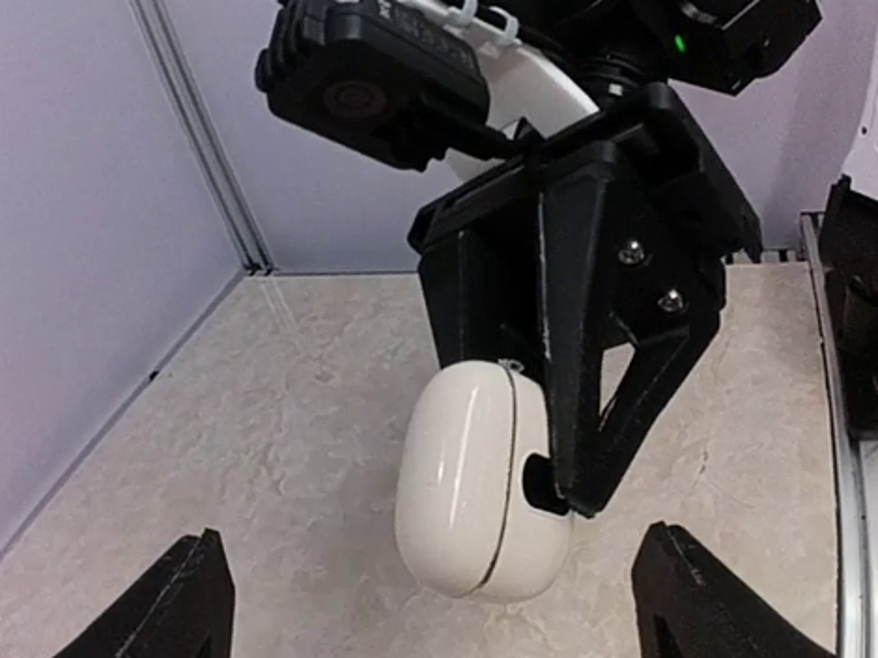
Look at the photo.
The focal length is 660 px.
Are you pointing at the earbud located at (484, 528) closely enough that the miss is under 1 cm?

nope

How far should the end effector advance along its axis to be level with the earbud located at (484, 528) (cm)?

2.3 cm

